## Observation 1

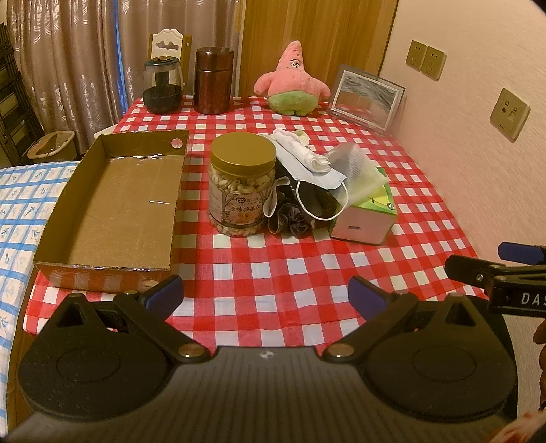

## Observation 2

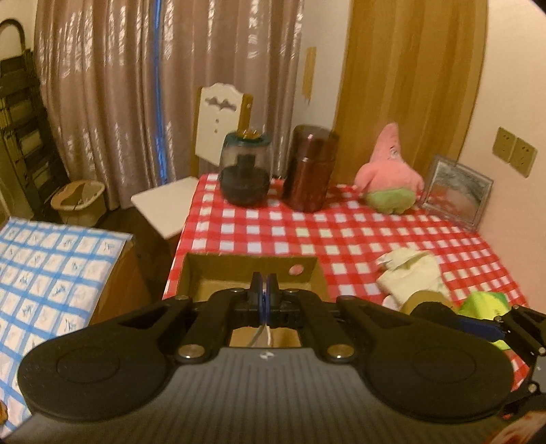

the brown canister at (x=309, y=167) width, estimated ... 4in.
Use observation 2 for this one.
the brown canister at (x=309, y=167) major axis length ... 8in.
